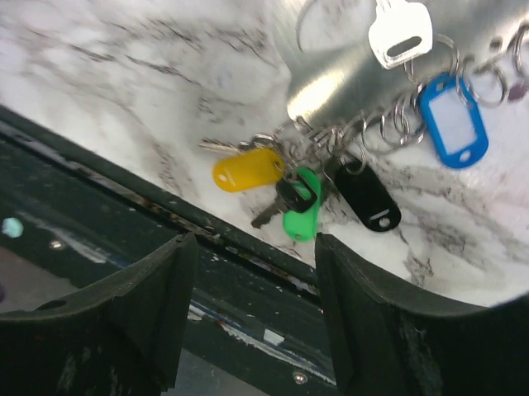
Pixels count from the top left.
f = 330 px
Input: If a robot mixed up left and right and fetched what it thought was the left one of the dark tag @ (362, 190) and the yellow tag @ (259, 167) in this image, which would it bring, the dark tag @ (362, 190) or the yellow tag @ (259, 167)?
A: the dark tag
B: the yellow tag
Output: A
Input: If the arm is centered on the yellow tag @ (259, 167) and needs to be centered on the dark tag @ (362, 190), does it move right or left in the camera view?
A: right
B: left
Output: A
